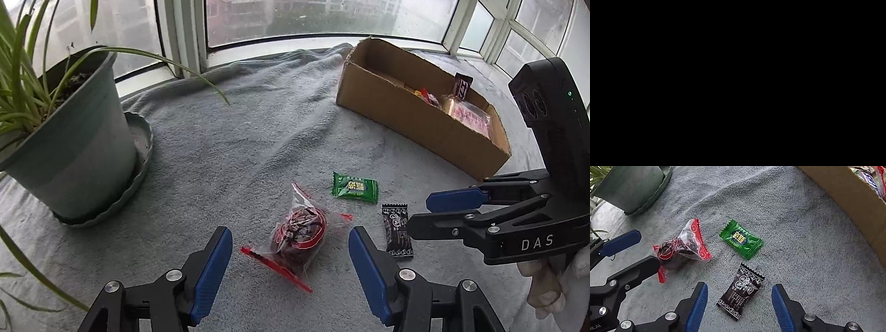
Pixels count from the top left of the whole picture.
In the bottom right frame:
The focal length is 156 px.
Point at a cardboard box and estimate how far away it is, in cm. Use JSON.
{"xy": [864, 209], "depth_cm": 9.8}
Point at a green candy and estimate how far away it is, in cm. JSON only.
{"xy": [741, 238], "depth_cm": 16.1}
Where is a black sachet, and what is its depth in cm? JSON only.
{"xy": [741, 291], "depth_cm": 13.8}
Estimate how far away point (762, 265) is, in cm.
14.9
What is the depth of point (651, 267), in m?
0.123
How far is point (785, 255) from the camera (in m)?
0.145
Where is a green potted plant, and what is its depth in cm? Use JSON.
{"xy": [628, 178], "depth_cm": 19.8}
